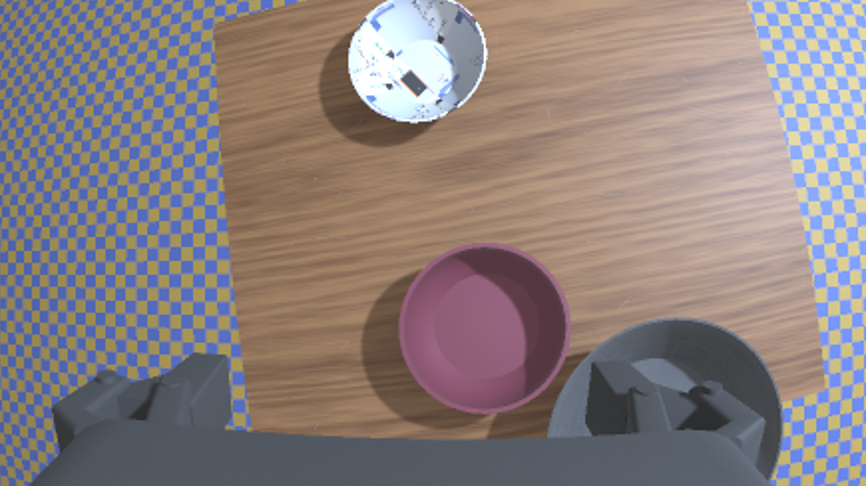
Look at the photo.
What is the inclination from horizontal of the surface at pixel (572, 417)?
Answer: 59 deg.
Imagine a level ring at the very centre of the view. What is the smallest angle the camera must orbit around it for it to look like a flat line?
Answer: 82 deg.
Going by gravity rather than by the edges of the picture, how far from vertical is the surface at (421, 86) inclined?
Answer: 90 deg.
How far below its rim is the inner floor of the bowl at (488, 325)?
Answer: 4.1 centimeters.
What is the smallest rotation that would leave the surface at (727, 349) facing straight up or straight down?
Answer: 62 deg.
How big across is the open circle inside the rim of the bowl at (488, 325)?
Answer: 11.9 centimeters.
